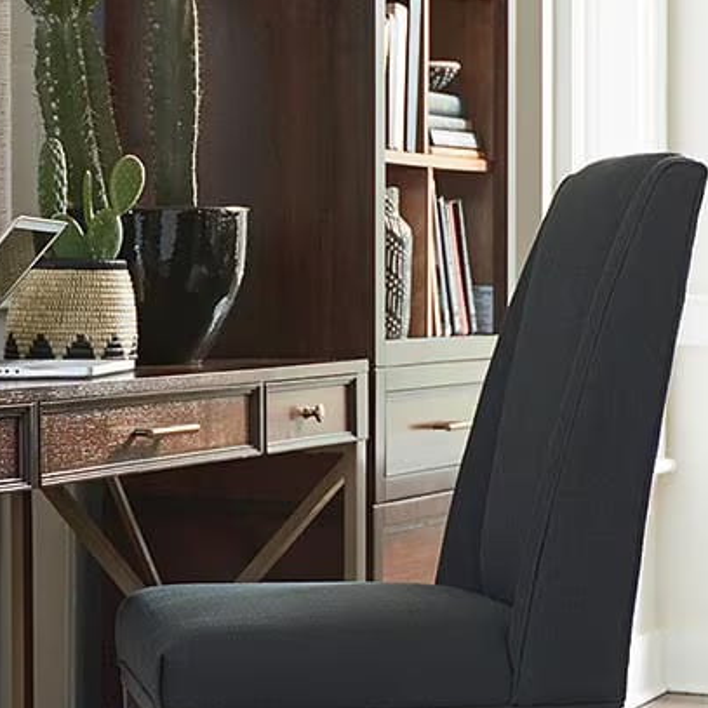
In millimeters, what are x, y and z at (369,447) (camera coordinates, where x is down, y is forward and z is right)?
(144, 4030, 24)

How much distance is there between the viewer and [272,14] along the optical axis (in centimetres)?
404

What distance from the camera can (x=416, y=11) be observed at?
4.26 metres

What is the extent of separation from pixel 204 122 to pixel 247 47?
5.3 inches

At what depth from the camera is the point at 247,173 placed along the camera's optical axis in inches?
159

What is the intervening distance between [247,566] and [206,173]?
620mm

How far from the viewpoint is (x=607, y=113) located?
564 centimetres

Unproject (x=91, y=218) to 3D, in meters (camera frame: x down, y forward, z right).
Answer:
(-0.18, 3.51, -0.35)

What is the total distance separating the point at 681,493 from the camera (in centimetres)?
594

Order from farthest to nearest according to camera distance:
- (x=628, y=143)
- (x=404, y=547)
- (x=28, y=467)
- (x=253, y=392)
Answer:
1. (x=628, y=143)
2. (x=404, y=547)
3. (x=253, y=392)
4. (x=28, y=467)

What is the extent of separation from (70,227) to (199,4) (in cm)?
71

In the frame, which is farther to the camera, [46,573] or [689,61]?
[689,61]

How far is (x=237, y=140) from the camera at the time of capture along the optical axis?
4.05 m

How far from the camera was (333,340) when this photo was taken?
400cm

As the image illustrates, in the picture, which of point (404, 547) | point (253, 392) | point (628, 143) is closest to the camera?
point (253, 392)

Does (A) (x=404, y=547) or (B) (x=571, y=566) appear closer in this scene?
(B) (x=571, y=566)

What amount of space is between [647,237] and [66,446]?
69 centimetres

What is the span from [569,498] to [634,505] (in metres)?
0.09

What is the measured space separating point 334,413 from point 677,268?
978 millimetres

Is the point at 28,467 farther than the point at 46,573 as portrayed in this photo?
No

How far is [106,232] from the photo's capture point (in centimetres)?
351

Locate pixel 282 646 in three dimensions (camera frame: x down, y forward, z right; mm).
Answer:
(316, 2842, -77)

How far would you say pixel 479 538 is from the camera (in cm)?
322
